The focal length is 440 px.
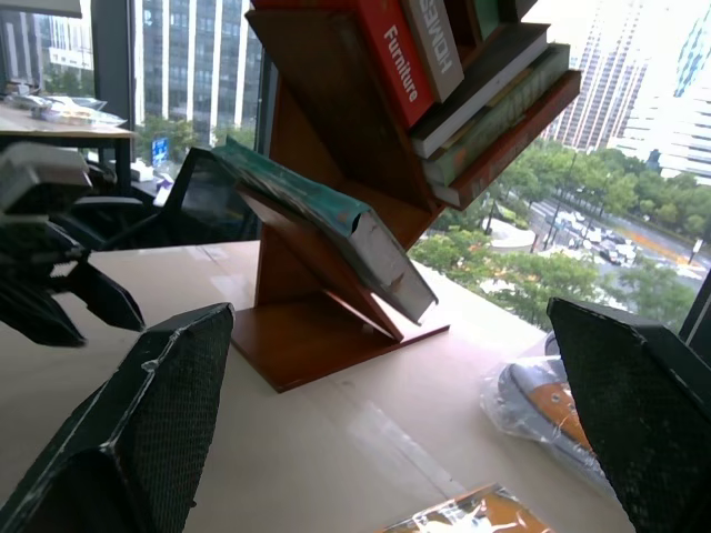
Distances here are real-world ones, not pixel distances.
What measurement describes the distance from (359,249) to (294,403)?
172 mm

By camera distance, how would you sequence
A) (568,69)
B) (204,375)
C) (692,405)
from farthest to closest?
(568,69) > (204,375) > (692,405)

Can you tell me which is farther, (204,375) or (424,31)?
(424,31)

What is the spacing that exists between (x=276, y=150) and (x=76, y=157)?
0.232 m

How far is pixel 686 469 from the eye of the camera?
0.200ft

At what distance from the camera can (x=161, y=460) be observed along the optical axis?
65mm

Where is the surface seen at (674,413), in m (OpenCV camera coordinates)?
(0.047, 0.021, 0.063)

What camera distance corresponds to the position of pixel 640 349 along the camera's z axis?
7.0cm

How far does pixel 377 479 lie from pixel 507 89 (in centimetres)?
37.4

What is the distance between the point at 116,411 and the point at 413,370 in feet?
1.507

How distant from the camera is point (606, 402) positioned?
78 mm

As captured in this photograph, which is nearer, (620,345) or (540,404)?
(620,345)

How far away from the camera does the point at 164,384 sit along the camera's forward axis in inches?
2.65

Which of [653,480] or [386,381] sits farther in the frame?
[386,381]

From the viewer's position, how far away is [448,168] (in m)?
0.434

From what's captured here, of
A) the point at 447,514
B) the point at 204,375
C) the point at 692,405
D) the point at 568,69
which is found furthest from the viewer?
the point at 568,69

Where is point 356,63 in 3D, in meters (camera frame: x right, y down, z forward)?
(0.006, -0.169, 0.363)

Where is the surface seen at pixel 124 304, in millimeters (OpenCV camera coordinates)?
(-170, 29, 330)

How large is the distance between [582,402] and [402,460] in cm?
31.6

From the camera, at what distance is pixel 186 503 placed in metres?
0.072

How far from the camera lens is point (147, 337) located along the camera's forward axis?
0.240ft

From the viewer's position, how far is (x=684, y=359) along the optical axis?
0.066 metres

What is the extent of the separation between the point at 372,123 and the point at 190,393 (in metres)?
0.391
